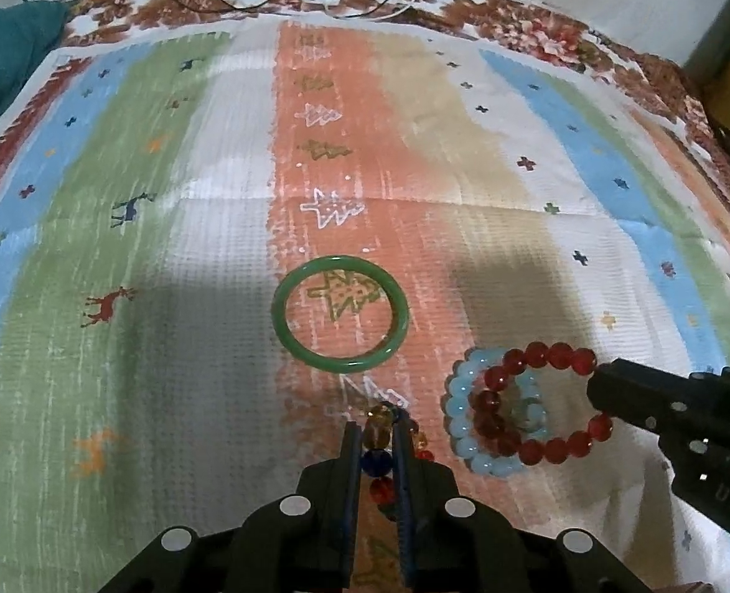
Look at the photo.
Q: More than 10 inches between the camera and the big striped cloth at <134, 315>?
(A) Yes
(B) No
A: B
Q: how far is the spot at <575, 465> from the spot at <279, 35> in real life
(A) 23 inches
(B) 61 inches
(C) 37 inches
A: A
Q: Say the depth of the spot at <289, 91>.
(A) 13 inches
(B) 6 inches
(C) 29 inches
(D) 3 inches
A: A
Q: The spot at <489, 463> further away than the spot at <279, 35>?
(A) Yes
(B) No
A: B
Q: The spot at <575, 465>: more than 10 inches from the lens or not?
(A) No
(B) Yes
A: A
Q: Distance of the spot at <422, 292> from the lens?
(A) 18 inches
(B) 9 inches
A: B
